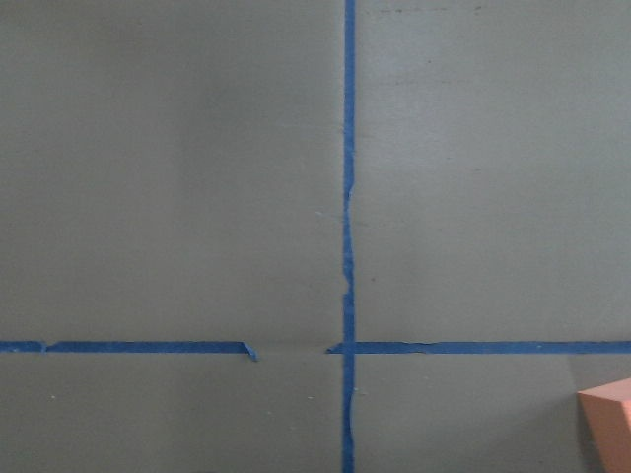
Estimate how far from the lens pixel (x=609, y=44) is.
Answer:
about 42.6 centimetres
Tell me how far into the scene pixel (x=508, y=30) sits, measured from the camera.
Answer:
about 43.6 centimetres
Report the depth value at pixel (x=35, y=297).
Answer:
about 41.4 centimetres
What distance is pixel (x=261, y=130) from the camera at?
Answer:
about 43.3 centimetres
